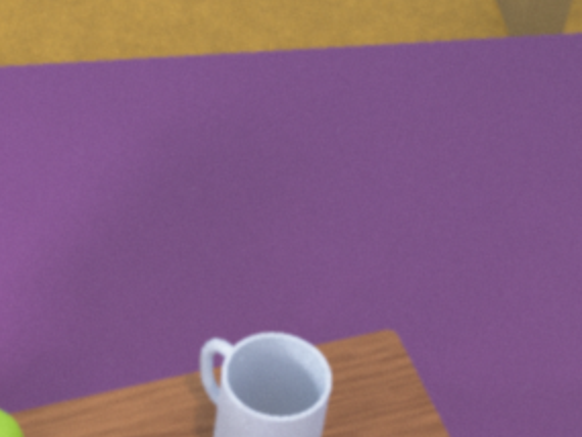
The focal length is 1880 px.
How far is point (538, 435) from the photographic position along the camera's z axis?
158.4 centimetres

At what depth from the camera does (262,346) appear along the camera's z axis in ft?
4.879

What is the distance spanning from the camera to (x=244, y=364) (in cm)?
149.4

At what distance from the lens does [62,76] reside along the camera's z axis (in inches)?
71.52

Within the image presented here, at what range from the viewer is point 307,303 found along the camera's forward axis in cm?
165.5

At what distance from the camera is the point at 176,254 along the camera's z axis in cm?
167.8

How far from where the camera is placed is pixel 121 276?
1653 millimetres

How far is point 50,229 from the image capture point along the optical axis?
168.2cm

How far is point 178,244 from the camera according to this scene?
5.532 ft
